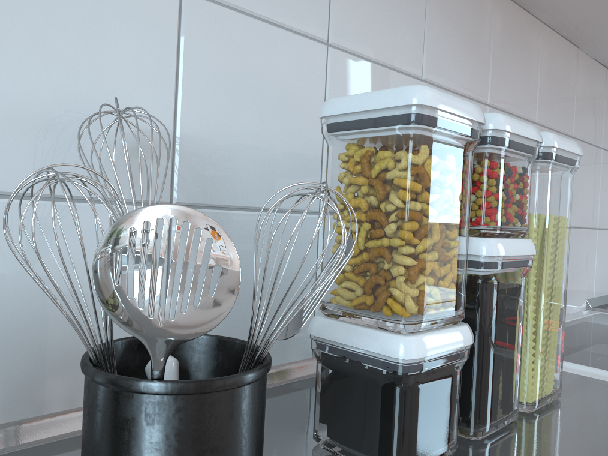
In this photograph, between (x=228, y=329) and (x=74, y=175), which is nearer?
(x=74, y=175)

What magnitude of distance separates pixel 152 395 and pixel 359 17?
52 cm

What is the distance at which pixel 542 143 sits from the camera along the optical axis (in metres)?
0.47

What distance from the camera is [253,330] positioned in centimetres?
26

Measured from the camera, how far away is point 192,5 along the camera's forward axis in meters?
0.46

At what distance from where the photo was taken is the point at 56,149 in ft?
1.26

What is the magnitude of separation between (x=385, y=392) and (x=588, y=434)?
0.22 m

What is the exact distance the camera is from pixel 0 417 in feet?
1.21

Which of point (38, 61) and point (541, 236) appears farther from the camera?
point (541, 236)

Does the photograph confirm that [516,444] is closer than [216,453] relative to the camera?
No

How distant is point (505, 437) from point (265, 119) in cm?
36

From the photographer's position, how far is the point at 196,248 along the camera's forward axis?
0.48m

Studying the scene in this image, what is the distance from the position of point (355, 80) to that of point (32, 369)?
0.45 m

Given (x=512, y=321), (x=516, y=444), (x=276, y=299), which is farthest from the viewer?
(x=276, y=299)

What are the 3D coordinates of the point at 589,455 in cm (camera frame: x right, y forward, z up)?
(22, 42, -17)

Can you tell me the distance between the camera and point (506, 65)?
0.89m

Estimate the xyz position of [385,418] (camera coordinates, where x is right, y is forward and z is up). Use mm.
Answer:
(54, 355, -126)

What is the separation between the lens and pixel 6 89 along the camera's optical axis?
0.36m

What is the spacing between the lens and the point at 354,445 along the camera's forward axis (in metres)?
0.37

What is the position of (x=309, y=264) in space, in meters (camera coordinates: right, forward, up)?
(0.01, 0.58, -0.04)

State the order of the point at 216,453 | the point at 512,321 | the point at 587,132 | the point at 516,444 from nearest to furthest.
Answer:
the point at 216,453 → the point at 516,444 → the point at 512,321 → the point at 587,132

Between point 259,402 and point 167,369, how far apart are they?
0.06 m

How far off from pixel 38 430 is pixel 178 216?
0.90ft
